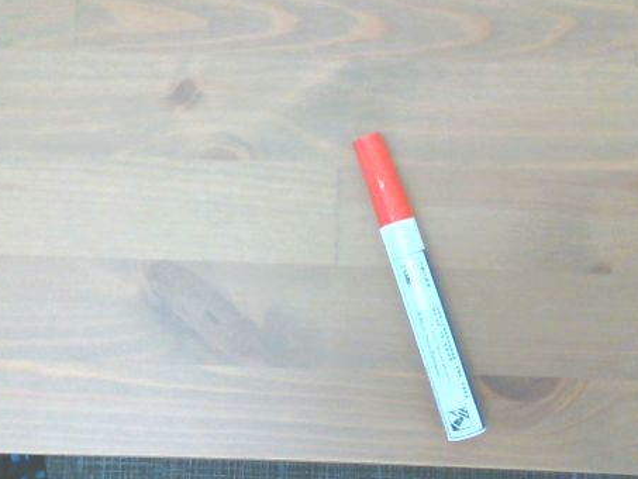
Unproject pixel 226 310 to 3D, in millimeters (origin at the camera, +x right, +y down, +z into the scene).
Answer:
(-41, 31, 374)

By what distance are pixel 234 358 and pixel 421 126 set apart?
131 millimetres

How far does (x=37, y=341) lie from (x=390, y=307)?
15.5 cm

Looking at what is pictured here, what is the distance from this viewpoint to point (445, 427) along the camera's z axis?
35.8cm

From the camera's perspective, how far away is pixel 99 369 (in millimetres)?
373

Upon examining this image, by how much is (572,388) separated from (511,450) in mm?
37

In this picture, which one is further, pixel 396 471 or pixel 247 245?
pixel 396 471

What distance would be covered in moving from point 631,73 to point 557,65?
0.033 m

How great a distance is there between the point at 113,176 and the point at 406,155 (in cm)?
13.0

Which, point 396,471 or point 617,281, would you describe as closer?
point 617,281

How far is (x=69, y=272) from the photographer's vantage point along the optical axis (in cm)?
37.7

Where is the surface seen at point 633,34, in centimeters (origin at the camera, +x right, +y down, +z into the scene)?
(13.8, -9.0, 38.2)

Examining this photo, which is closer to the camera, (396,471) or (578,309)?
(578,309)

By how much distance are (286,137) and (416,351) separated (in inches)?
4.34

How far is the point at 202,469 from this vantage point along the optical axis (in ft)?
3.218

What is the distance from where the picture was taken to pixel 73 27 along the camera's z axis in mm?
386

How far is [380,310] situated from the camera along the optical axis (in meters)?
0.373

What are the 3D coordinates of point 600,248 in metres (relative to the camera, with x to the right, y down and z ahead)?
(0.123, 0.004, 0.373)

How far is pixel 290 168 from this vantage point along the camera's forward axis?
0.378m

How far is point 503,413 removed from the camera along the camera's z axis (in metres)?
0.368

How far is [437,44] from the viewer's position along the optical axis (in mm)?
382
